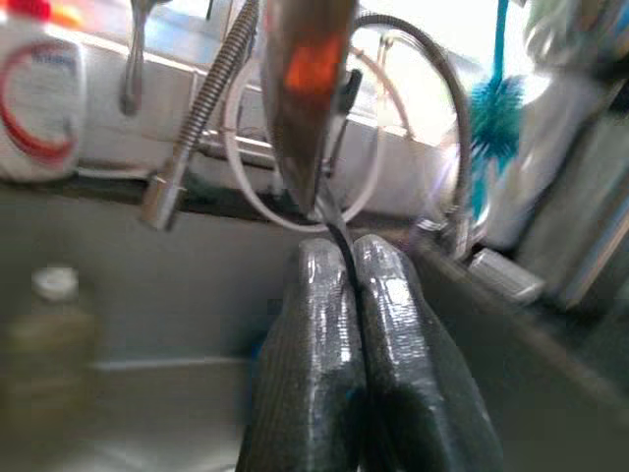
Tell me if the metal spoon seen at (x=300, y=88) is beyond 4 cm from the camera.
Yes
The spot at (x=50, y=368) is how far from the camera?
Approximately 35.9 cm
Would you say the spot at (x=357, y=282) is behind the spot at (x=146, y=65), depth-wise, from the camera's view?
No
Checking: how far is the spot at (x=19, y=178) from my camera right now?
Approximately 34.3 cm
Which is nearer to the camera, would you say: the spot at (x=463, y=185) or the spot at (x=368, y=193)?
The spot at (x=463, y=185)
